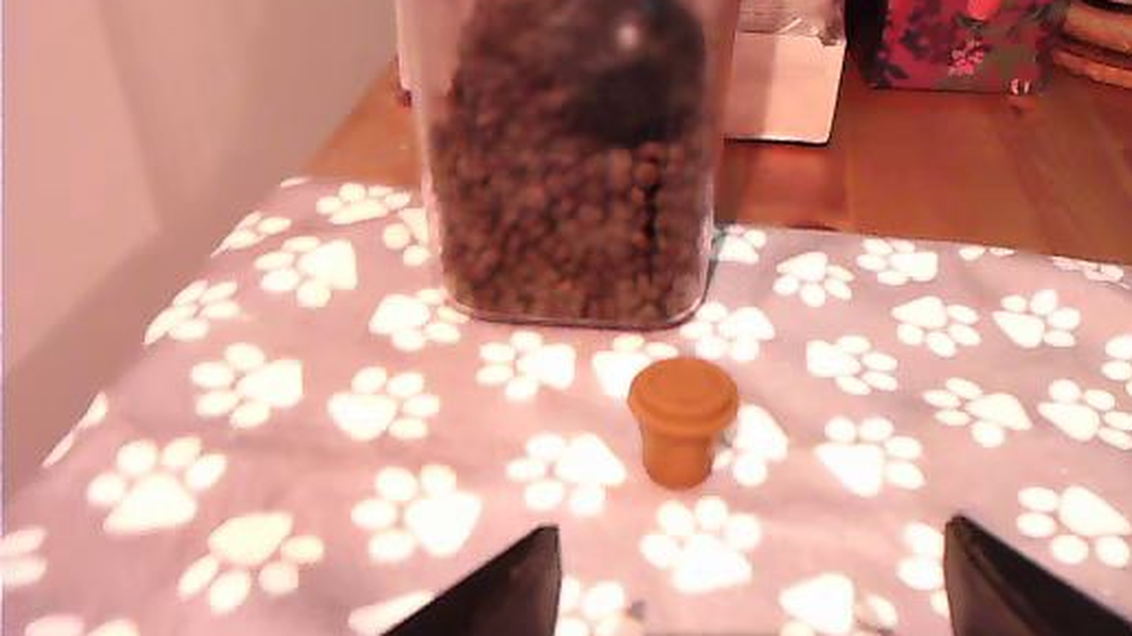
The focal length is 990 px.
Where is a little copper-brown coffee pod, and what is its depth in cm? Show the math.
Pixel: (685, 400)
Endpoints: (650, 475), (701, 360)
Size in pixels = √((701 − 650)² + (475 − 360)²) = 126 px
Real size ≈ 3.6 cm
Depth = focal length × real size / size in pixels = 990 × 3.6 / 126 = 28.3 cm
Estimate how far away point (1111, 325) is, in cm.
36.1
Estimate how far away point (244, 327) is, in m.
0.32
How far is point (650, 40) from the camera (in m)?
0.28
